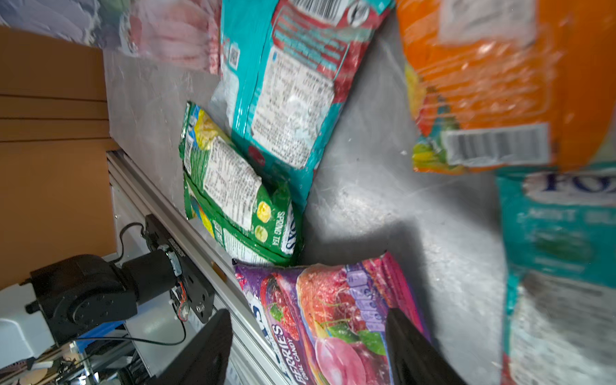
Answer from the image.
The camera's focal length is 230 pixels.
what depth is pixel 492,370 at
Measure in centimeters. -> 13 centimeters.
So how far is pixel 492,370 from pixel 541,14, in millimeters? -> 163 millimeters.
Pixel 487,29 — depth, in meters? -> 0.08 meters.
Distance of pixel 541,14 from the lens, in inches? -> 3 inches.
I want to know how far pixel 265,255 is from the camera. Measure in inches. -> 7 inches.
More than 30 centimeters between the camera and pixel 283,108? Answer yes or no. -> No.
